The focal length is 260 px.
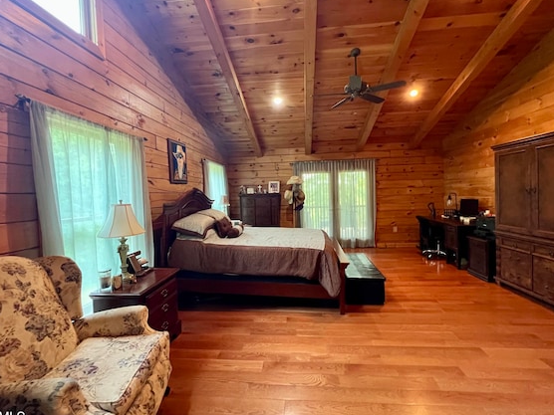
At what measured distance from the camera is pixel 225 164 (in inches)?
239

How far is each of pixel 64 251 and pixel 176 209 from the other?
60.4 inches

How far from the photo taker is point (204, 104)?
4474 mm

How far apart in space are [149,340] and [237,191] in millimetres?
4920

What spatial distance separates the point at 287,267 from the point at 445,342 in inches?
61.6

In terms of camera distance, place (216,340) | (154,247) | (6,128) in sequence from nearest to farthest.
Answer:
(6,128) < (216,340) < (154,247)

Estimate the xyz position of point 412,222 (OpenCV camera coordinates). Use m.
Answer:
(3.13, 0.34, 5.93)

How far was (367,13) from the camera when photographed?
2884 millimetres

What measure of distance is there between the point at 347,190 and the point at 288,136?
1.85 metres

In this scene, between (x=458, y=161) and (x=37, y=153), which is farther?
(x=458, y=161)

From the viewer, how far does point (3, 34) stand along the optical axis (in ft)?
5.08

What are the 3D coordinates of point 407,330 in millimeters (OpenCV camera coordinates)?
(1227, 1159, 2446)

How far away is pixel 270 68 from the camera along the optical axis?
365 cm

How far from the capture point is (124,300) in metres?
1.92

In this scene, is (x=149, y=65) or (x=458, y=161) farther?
(x=458, y=161)

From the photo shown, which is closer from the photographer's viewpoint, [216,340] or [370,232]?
[216,340]

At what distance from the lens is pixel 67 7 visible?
207 cm

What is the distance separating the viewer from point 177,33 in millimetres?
3122

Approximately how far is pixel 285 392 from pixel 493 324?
216cm

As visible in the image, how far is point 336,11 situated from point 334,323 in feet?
11.3

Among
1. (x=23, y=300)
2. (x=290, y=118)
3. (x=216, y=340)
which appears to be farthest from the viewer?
(x=290, y=118)

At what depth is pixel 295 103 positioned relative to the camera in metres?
4.47

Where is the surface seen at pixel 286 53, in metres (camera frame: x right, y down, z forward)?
(0.13, -2.09, 3.41)
